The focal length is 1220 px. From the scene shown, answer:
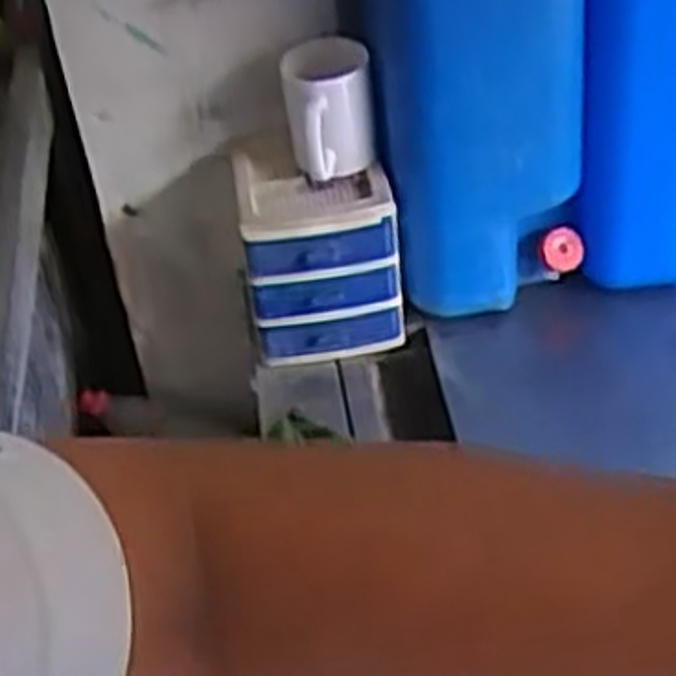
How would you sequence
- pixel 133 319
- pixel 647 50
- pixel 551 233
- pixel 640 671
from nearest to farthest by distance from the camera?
pixel 640 671
pixel 647 50
pixel 551 233
pixel 133 319

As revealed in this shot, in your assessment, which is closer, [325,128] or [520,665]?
[520,665]

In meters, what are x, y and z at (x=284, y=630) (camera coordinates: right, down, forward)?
(-0.014, 0.074, 0.307)

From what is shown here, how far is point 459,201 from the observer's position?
1.12 m

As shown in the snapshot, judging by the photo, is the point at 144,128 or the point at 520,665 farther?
the point at 144,128

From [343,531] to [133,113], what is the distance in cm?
91.9

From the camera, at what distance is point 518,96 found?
3.458 ft

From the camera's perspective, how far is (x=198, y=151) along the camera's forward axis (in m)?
1.20

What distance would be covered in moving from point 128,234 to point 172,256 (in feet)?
0.16

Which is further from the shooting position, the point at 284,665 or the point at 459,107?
the point at 459,107

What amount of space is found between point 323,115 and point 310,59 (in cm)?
6.4

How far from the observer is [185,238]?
126.6 centimetres

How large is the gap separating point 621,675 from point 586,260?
93.4cm

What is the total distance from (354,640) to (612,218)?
3.024 feet

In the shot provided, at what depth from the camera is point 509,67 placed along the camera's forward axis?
1035mm

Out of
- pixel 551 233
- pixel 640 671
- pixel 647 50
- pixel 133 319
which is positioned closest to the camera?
pixel 640 671

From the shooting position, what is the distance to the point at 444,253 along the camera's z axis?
3.777 feet

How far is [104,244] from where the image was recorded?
125.7 cm

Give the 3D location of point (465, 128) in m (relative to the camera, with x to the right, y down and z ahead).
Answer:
(0.111, -0.182, 1.073)

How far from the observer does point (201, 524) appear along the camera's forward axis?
0.31m

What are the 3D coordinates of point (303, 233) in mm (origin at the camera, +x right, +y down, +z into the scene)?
(-31, -92, 1085)

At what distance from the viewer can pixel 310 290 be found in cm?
112.0

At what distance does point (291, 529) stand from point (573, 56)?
2.676 feet
